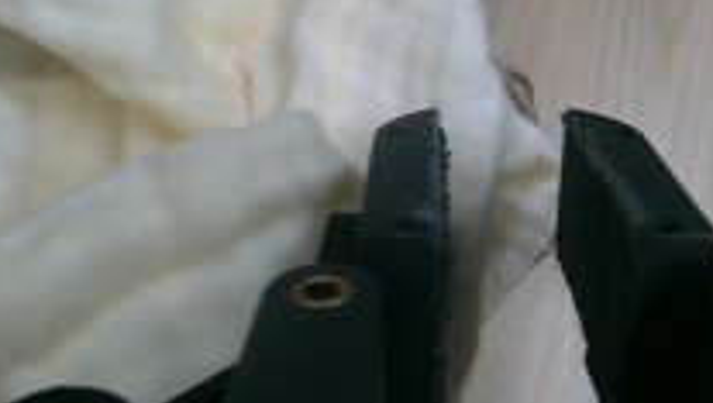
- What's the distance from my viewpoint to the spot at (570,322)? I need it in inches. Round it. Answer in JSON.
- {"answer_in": 6}
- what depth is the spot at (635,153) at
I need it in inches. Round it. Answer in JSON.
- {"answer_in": 4}
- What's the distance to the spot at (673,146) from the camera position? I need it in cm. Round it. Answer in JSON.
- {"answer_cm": 17}
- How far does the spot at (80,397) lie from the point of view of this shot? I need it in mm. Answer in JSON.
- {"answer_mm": 64}
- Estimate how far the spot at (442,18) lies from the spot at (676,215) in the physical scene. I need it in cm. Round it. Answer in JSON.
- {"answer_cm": 7}
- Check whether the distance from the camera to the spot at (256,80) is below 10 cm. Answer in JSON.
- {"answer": false}
